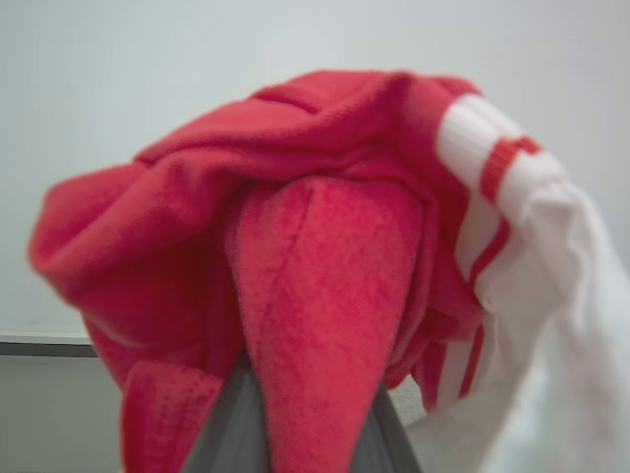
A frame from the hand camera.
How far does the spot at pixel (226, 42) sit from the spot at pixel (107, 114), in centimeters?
Roughly 25.0cm.

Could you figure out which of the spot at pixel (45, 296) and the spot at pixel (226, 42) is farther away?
The spot at pixel (45, 296).

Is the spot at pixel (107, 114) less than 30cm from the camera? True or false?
False.

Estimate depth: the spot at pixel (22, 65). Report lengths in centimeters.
Roughly 53.6cm.

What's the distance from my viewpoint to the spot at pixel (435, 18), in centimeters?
Roughly 58.6cm.

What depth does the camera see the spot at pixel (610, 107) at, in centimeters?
Roughly 67.0cm.

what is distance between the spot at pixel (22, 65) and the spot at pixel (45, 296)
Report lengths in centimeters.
Roughly 46.3cm.

